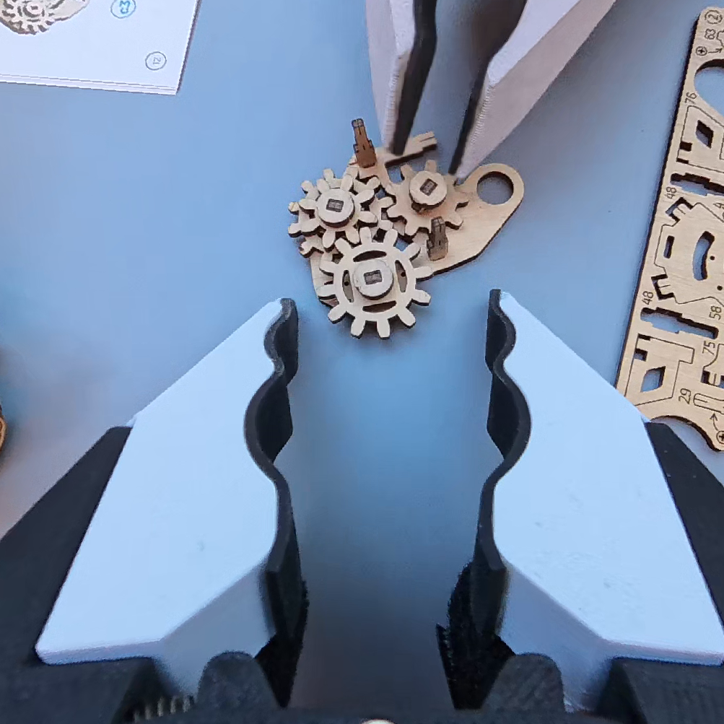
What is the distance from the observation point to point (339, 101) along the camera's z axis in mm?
172

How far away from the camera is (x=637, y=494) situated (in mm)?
78

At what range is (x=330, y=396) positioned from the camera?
152 millimetres

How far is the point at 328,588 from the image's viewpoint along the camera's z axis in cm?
14.1

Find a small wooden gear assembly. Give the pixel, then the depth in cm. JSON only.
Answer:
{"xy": [377, 253], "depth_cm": 15.6}

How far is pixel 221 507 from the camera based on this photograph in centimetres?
8.0

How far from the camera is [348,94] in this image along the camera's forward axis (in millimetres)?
172

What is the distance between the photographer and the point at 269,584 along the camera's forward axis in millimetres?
73

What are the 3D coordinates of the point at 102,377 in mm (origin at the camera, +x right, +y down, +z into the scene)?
(-68, 4, 159)

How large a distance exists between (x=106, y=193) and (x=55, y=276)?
0.028 meters

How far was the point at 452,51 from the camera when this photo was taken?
0.567ft

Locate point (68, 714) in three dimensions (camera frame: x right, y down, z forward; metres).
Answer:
(-0.029, 0.034, 0.060)
